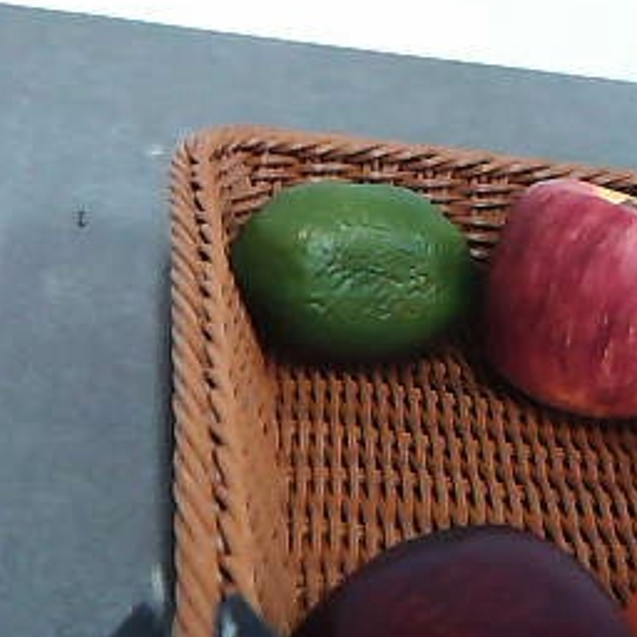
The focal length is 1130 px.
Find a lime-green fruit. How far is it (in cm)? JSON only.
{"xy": [357, 274], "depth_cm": 34.5}
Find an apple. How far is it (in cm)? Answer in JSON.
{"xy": [605, 282], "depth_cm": 32.9}
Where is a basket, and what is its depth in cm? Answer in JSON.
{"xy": [307, 464], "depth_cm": 32.7}
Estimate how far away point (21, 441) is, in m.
0.339
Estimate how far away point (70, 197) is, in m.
0.487
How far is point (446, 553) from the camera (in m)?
0.214
